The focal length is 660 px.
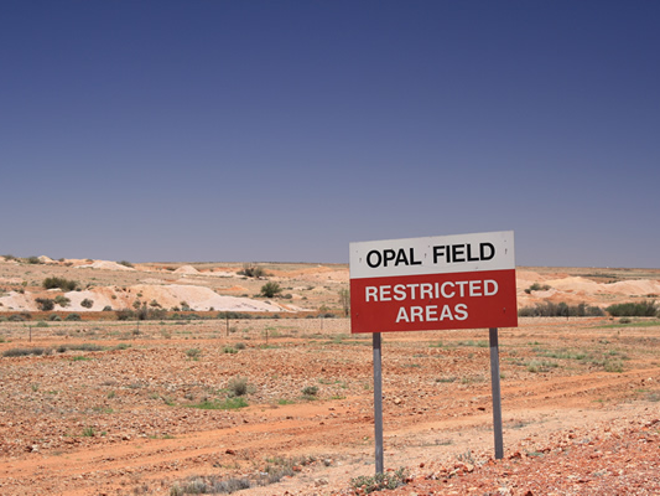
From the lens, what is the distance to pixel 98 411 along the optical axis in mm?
15781

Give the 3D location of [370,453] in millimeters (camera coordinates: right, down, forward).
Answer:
(728, 3644, 11635)

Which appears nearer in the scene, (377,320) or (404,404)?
(377,320)

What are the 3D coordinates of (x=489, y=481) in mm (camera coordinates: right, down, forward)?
(1645, 2404, 6711)

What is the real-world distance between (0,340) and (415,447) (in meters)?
28.6

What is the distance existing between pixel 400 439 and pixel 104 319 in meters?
48.6

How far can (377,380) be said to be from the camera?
825cm

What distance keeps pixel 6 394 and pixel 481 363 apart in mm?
16509

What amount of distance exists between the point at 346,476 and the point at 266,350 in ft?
65.2

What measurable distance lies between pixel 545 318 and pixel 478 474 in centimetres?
5868

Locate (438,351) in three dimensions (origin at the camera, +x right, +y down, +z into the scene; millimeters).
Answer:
(4995, 4740, 29913)

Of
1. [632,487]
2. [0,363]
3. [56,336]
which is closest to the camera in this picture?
[632,487]

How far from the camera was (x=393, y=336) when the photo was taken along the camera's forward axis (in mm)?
42045

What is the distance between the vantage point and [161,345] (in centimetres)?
3173

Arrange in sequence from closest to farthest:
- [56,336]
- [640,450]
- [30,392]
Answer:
1. [640,450]
2. [30,392]
3. [56,336]

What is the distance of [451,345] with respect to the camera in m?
33.8

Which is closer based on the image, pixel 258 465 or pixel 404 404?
pixel 258 465

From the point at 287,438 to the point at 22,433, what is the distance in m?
5.36

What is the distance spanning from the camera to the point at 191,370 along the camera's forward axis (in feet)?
71.9

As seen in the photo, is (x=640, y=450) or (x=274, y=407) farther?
(x=274, y=407)

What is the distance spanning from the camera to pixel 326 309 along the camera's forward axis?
240ft

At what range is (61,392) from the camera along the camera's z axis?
1750 centimetres

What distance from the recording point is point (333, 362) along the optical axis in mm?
24580
